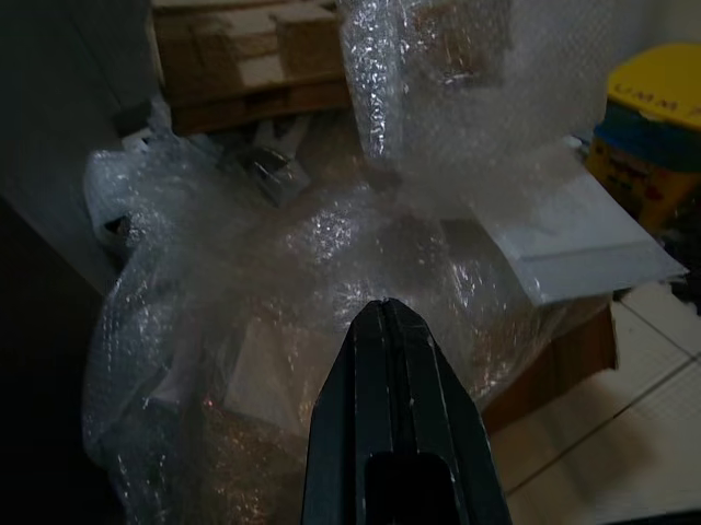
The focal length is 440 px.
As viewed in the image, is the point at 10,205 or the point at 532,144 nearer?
the point at 10,205

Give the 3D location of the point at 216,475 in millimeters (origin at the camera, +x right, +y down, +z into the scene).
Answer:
(-113, 175, 355)

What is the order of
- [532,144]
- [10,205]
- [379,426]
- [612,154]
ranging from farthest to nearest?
[612,154] → [532,144] → [10,205] → [379,426]

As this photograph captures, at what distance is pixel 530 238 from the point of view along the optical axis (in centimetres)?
41.8

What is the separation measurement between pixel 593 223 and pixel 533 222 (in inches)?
3.18

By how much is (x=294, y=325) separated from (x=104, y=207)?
10.79 inches

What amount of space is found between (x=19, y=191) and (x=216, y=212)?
168 mm

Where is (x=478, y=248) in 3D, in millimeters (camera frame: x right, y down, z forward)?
(122, -14, 427)

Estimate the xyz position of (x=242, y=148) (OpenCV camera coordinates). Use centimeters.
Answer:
(-9.9, -10.3, 38.7)

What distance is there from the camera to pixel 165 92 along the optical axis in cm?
34.3

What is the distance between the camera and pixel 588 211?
0.472 metres

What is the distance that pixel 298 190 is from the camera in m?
0.394

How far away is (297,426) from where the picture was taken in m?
0.364

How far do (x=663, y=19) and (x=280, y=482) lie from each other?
3.582 ft

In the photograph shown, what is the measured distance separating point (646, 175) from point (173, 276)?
0.879 meters

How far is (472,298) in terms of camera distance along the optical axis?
41.2 cm

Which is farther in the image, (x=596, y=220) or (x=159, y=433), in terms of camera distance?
(x=596, y=220)

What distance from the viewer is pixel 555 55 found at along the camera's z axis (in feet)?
1.465

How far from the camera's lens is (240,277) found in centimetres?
39.4

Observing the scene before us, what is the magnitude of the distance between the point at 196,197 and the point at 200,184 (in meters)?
0.013

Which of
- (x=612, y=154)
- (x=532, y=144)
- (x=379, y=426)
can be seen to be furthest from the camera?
(x=612, y=154)

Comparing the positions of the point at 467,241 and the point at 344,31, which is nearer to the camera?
the point at 344,31

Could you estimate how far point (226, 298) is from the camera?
0.392 meters
